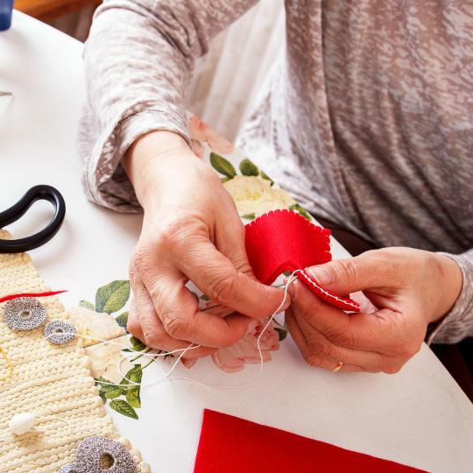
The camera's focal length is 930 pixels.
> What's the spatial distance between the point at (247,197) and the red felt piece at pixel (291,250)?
Best guess: 11.7 cm.
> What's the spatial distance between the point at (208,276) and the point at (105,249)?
Best guess: 9.4 cm.
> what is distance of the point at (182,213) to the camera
Somewhere near 53.7 cm.
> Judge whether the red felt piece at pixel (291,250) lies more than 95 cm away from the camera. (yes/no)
no
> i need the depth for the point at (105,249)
Roughly 58.7 cm.
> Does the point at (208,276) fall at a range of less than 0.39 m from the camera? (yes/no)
no
